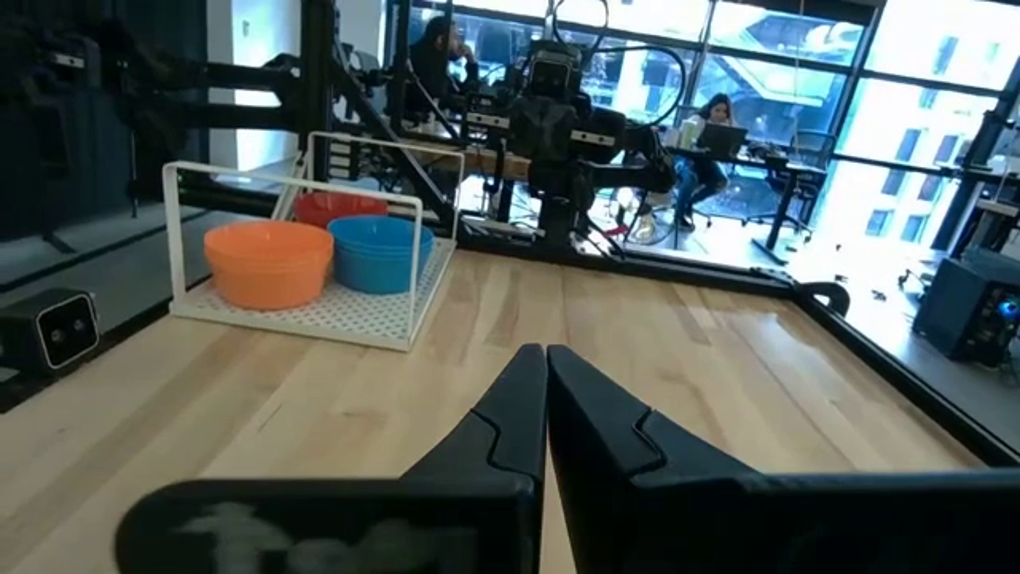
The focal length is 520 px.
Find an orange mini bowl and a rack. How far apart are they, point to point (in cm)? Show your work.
Orange mini bowl: pixel (271, 255), depth: about 53.1 cm
Rack: pixel (353, 318), depth: about 51.1 cm
Gap across the image: about 10.9 cm
Depth gap = 53.1 - 51.1 = 2.0 cm
Distance = sqrt(gap across the image^2 + depth gap^2) = sqrt(10.9^2 + 2.0^2) = 11.1 cm
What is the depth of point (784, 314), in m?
0.709
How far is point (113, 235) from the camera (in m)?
2.920
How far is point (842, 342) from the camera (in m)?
0.645
